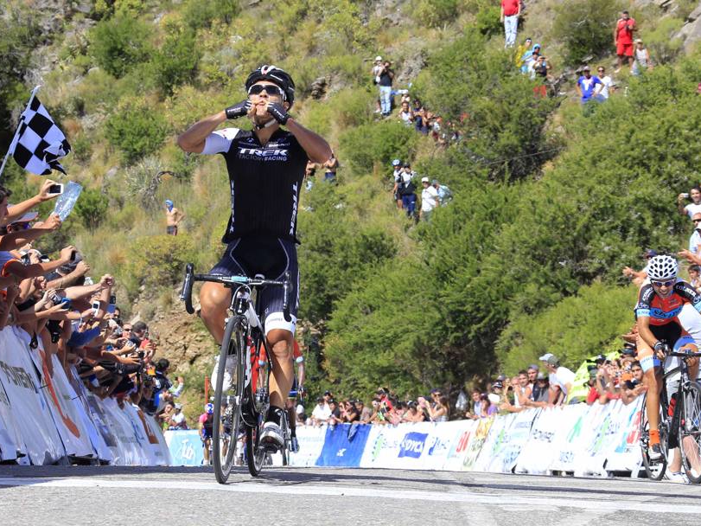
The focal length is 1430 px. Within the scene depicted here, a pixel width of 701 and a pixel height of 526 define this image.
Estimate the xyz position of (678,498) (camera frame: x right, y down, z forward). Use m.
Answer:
(1.76, 1.26, 7.66)

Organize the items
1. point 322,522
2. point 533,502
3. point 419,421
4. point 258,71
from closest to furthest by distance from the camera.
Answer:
point 322,522
point 533,502
point 258,71
point 419,421

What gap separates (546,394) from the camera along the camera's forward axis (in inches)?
842

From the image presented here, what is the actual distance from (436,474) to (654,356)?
2531 mm

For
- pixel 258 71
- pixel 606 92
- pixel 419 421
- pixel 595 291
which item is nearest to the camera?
pixel 258 71

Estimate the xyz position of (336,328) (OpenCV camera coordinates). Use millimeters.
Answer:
(-522, 2462, 53780)

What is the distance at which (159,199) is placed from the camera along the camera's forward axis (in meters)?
73.7

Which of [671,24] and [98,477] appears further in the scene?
[671,24]

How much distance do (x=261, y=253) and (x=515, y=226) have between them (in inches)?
1442

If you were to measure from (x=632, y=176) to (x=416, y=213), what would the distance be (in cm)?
1503

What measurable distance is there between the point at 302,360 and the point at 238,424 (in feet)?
29.9

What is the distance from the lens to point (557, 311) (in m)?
38.6

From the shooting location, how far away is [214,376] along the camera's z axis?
8.56m

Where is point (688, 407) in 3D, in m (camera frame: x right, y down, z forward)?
(2.75, 1.18, 11.61)

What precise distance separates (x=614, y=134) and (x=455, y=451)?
24.6m

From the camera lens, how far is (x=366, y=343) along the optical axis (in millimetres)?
48751

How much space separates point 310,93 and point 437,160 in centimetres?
2060

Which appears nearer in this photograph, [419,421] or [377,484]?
[377,484]

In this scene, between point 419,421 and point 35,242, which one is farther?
point 35,242

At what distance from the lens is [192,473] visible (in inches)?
350

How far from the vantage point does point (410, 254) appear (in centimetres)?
5435

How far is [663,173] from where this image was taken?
42.3 m

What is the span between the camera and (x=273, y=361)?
8780 millimetres
